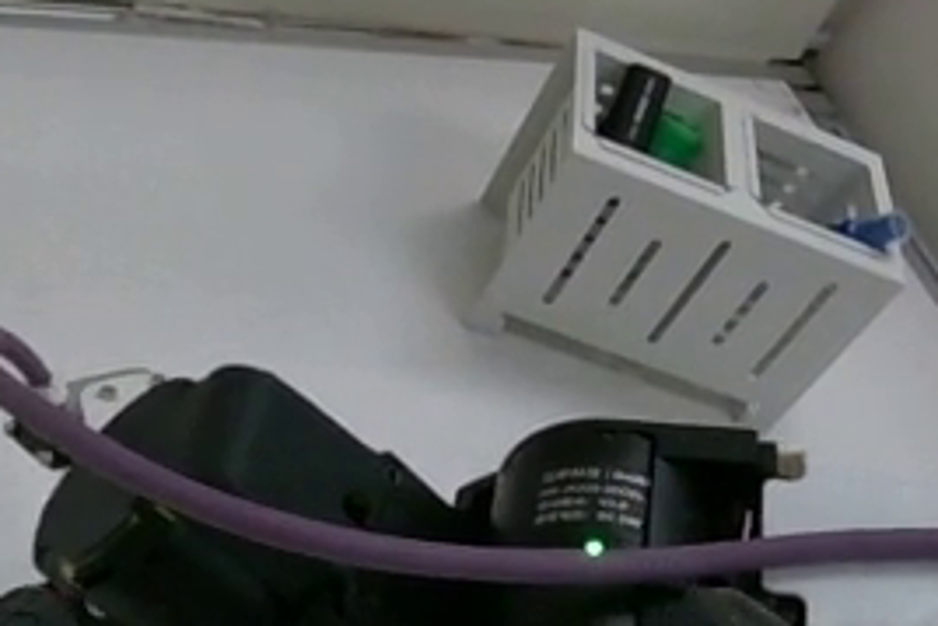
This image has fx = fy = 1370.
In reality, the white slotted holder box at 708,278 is 15.1 centimetres wide.
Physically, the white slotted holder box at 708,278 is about 21.9 centimetres in length.
